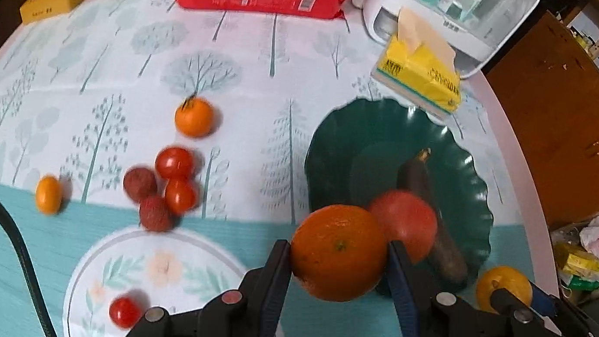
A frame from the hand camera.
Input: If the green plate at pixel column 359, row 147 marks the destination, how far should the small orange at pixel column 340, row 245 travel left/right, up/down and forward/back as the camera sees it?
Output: right by 25 millimetres, then up by 63 millimetres, then forward by 187 millimetres
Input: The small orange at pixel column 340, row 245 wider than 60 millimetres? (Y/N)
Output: N
